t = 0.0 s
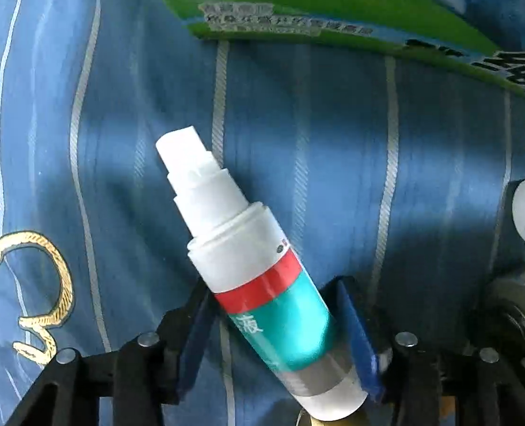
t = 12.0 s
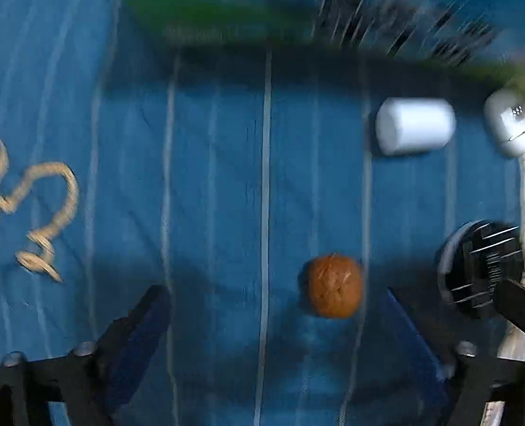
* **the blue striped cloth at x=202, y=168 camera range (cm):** 18
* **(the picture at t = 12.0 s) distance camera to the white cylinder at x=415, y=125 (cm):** 15
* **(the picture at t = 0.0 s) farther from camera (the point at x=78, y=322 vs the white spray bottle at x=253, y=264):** point at x=78, y=322
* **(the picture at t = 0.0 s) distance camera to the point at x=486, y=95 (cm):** 9
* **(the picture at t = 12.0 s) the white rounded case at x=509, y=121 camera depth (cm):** 15
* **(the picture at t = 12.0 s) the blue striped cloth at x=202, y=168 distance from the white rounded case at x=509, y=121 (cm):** 23
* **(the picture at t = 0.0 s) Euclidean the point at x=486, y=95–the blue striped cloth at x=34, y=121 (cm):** 21
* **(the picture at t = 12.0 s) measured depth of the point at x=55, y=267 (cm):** 19
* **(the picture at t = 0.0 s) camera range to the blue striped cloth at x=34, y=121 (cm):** 10
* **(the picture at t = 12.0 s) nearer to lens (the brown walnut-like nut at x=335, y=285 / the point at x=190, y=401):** brown walnut-like nut at x=335, y=285
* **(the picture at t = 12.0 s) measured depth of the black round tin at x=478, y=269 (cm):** 15
